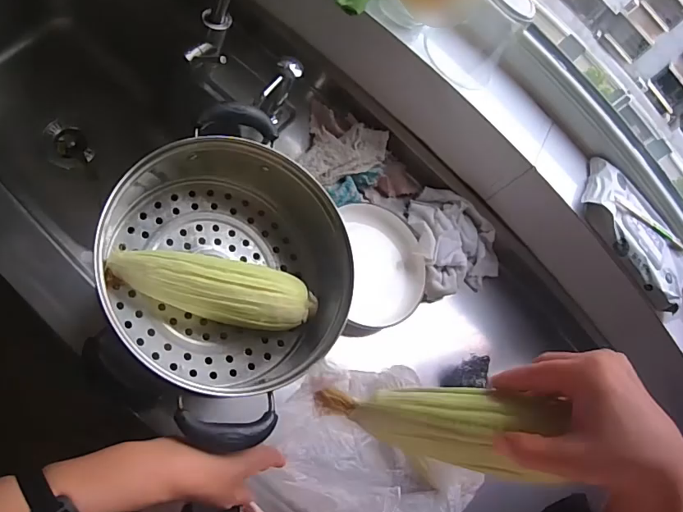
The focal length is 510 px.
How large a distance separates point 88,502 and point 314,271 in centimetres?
32.7

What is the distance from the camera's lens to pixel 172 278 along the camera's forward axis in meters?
0.447

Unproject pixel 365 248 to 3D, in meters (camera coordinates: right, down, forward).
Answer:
(0.033, -0.011, 0.704)

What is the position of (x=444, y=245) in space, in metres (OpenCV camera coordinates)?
(0.150, -0.015, 0.724)

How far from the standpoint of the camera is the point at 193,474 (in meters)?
0.358

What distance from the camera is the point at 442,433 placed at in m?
0.339

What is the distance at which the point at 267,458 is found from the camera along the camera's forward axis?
442mm

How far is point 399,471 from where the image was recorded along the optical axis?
0.587 meters

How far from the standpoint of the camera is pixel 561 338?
84.0 cm

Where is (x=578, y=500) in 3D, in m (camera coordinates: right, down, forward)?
(0.167, 0.166, 0.289)

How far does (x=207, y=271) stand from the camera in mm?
452

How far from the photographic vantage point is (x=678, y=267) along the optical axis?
715 mm

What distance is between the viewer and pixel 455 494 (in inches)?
21.49
